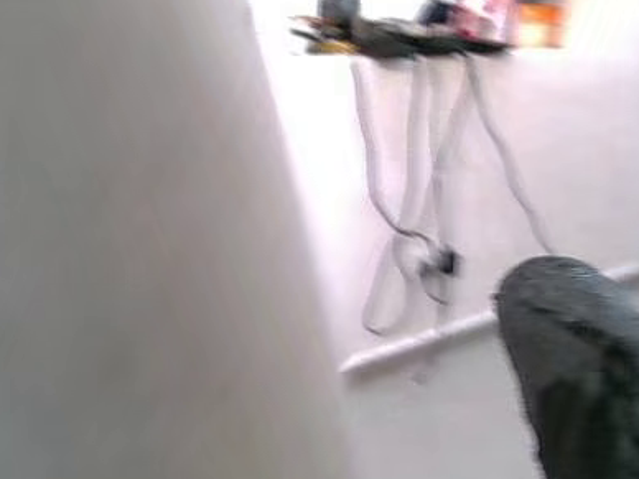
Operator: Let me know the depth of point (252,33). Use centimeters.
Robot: It's roughly 9.9 cm from the lens.
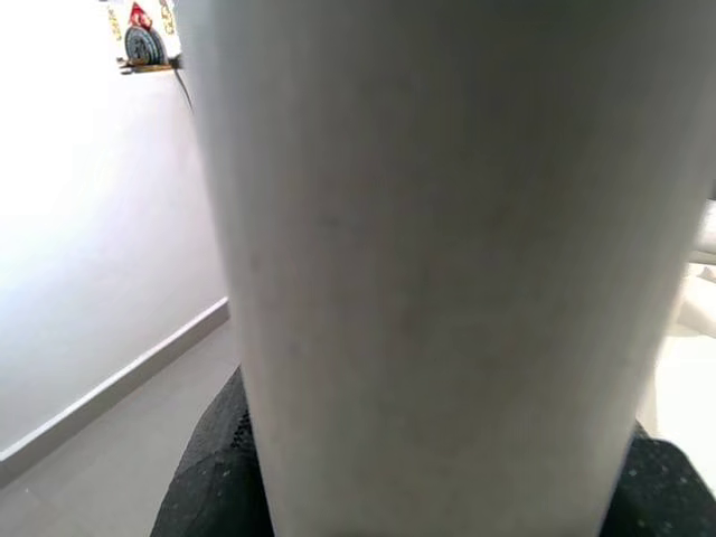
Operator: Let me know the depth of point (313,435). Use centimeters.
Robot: It's roughly 6.2 cm from the lens.
